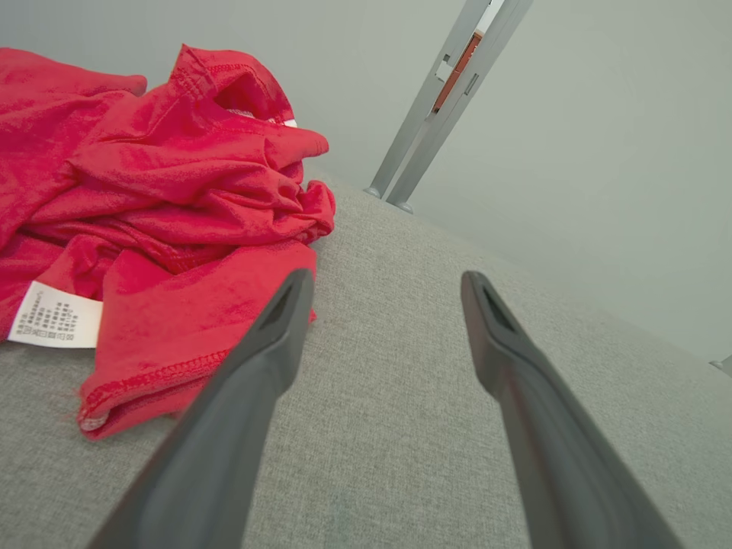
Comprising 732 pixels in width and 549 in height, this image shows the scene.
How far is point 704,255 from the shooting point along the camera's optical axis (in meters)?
0.74

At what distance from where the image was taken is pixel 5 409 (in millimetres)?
148

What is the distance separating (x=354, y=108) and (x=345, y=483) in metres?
0.59

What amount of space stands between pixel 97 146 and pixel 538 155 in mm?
662

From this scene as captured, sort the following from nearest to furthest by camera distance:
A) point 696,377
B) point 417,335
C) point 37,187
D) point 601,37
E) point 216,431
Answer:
point 216,431
point 37,187
point 417,335
point 696,377
point 601,37

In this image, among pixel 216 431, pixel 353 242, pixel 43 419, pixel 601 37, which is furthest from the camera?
pixel 601 37

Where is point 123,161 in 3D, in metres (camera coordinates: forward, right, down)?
(0.190, -0.125, -0.058)

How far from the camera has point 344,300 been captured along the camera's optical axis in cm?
26.8

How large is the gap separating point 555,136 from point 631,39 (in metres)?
0.17

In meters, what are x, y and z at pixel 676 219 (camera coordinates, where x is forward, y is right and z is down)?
(0.702, 0.616, -0.109)

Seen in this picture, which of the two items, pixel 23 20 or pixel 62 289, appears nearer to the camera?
pixel 62 289

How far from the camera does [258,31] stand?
0.56 meters

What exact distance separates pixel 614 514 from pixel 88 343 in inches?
7.72

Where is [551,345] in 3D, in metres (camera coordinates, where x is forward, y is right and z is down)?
(0.345, 0.175, 0.067)

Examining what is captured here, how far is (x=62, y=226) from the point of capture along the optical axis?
18.7cm

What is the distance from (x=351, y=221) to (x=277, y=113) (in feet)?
0.37

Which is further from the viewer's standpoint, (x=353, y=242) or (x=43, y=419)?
(x=353, y=242)

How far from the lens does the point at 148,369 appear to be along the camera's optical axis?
15.1 centimetres

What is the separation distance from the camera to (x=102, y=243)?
0.19m

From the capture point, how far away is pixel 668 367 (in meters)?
0.45

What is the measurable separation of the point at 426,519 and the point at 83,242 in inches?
8.80

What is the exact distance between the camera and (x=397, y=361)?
250 millimetres

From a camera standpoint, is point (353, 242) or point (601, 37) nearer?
point (353, 242)
